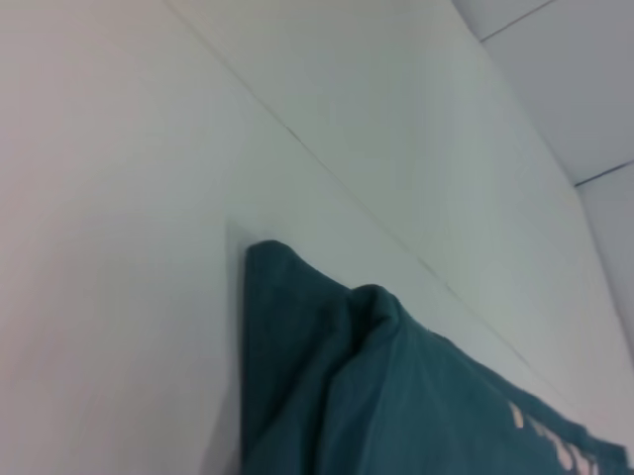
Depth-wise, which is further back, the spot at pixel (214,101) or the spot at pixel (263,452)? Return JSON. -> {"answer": "spot at pixel (214,101)"}
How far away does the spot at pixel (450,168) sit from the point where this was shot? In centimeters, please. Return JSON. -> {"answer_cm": 56.2}
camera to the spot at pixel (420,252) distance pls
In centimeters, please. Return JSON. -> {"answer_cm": 42.7}
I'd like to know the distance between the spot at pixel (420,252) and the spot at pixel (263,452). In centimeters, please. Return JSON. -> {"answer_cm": 24.2}
